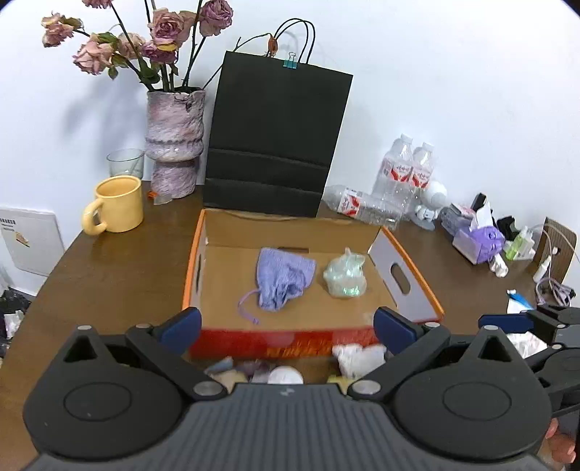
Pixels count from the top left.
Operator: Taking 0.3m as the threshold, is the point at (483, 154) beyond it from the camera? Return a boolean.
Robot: true
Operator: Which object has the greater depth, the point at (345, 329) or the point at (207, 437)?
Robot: point at (345, 329)
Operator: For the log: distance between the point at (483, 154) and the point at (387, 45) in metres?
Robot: 0.462
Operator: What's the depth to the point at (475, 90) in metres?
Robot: 0.542
